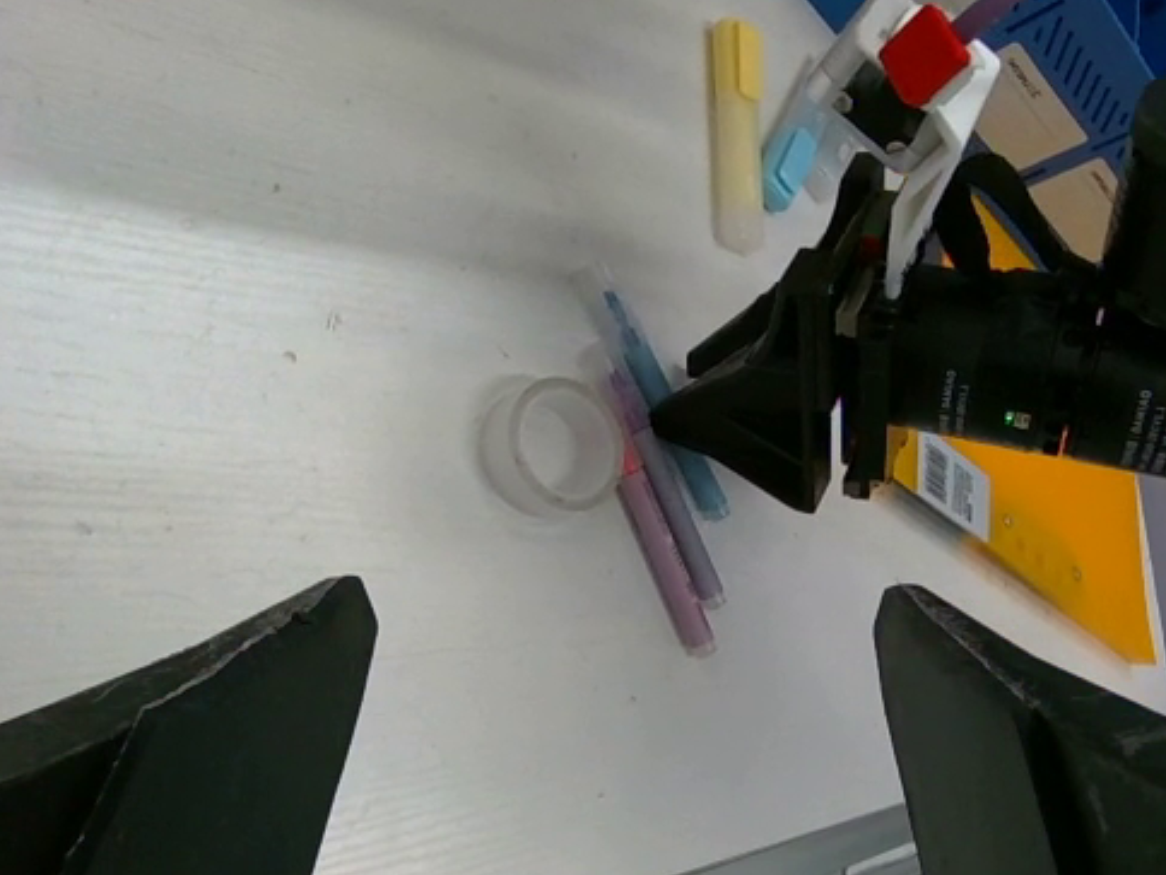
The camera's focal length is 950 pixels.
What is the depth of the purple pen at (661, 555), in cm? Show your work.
Real size ≈ 8.3 cm
Opposite edges: (624, 464), (702, 653)
Apparent size = √((702 − 624)² + (653 − 464)²) = 204 px
Distance = focal length × real size ÷ apparent size = 950 × 8.3 ÷ 204 = 38.7 cm
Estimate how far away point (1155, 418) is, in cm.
27.9
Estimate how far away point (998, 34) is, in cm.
51.9
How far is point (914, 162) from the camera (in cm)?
26.9
